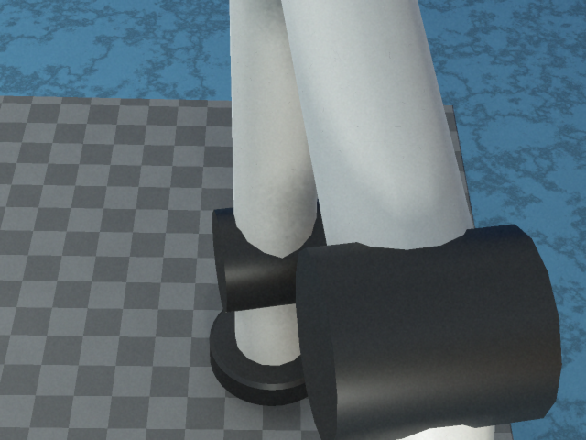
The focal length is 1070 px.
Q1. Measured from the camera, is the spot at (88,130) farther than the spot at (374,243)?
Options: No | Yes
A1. Yes

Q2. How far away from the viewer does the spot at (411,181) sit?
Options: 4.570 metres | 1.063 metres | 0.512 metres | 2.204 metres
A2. 0.512 metres

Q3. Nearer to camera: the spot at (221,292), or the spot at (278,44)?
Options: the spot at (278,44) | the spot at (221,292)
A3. the spot at (278,44)

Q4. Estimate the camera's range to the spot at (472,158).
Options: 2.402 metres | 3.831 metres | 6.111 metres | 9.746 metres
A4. 2.402 metres

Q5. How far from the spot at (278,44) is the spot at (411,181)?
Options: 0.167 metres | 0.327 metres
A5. 0.327 metres

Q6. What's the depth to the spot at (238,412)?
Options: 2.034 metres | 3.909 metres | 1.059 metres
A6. 1.059 metres

